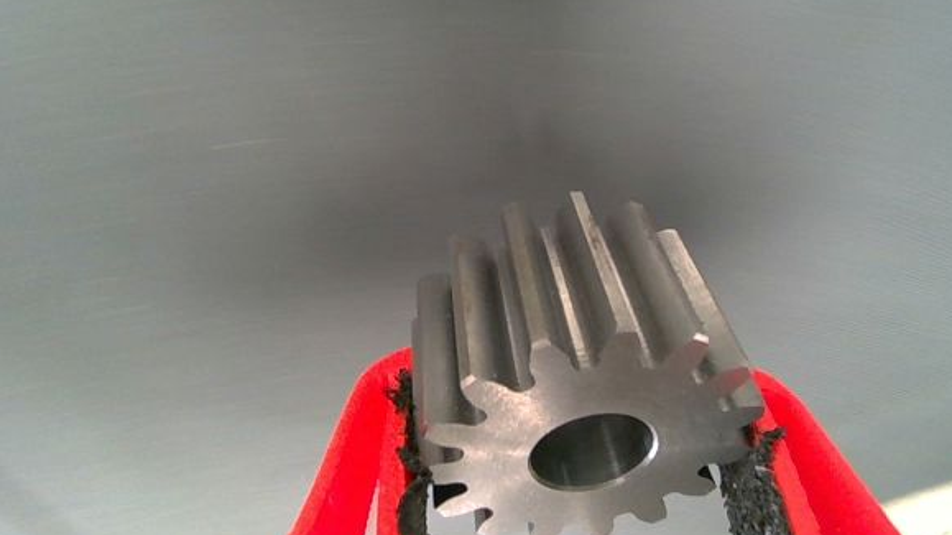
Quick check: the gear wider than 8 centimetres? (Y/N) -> N
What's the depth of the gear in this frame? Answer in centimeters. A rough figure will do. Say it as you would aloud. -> seven centimetres
